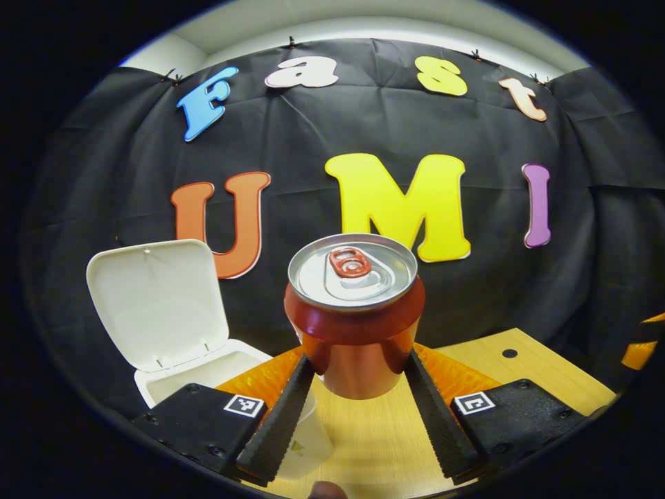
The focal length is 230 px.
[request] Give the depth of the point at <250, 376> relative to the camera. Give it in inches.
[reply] From the viewpoint of this photo, the point at <250, 376> is 3.7 in away.
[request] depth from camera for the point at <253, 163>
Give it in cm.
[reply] The point at <253, 163> appears at a camera distance of 51.1 cm.
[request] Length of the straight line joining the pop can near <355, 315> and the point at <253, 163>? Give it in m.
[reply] The actual distance between the pop can near <355, 315> and the point at <253, 163> is close to 0.559 m.
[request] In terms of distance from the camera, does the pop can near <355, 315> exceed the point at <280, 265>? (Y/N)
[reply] N
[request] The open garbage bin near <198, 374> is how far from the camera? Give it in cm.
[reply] The open garbage bin near <198, 374> has a depth from the camera of 24.0 cm.
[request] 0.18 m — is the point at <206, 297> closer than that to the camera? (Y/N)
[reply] N
